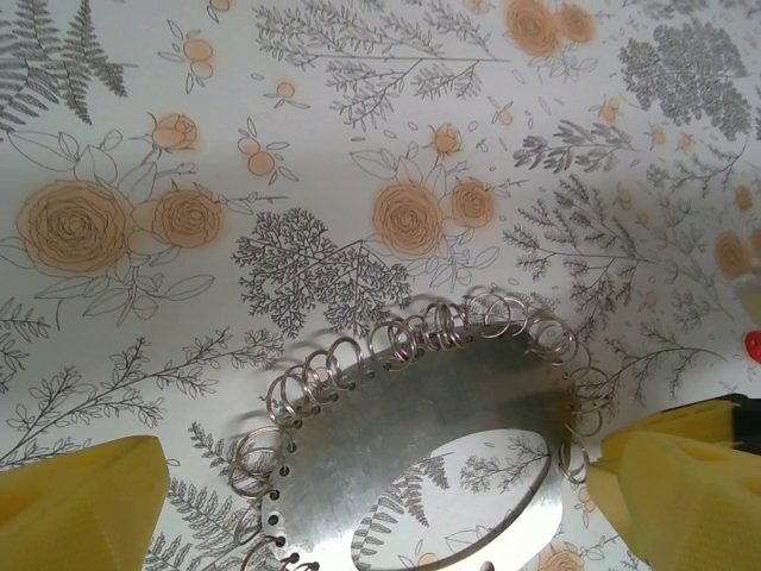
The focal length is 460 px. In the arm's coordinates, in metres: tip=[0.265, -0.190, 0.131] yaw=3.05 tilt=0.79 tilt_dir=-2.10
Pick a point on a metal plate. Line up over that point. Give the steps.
Metal plate: at (492, 386)
Spot straight below the gripper: (288, 429)
Error right in the image ≈ 0.101 m
Error up in the image ≈ 0.017 m
Image right, in the arm's axes = (cos(yaw), sin(yaw)) = (cos(3.05), sin(3.05)) = (-0.996, 0.091)
Image up, in the arm's axes = (-sin(yaw), cos(yaw)) = (-0.091, -0.996)
Move = error right × image right + error up × image up = 0.101 × (-0.996, 0.091) + 0.017 × (-0.091, -0.996) = (-0.102, -0.008) m
Goal = tip + move = (0.265, -0.190) + (-0.102, -0.008) = (0.163, -0.198) m
Distance to move = √((-0.102)² + (-0.008)²) = 0.102 m
Already lined up (within 0.02 m)? 0.102 ≥ 0.02, so no
